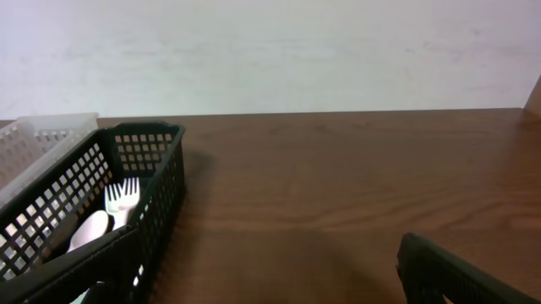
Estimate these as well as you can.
Input: Tell me whether the jaws would still fall short of the black basket at (130, 150) once pushed 600 millimetres along their axis. (yes/no)
Output: No.
Input: What lateral offset separates the black basket at (130, 150) from the gripper's fingertips?
Output: 204 millimetres to the left.
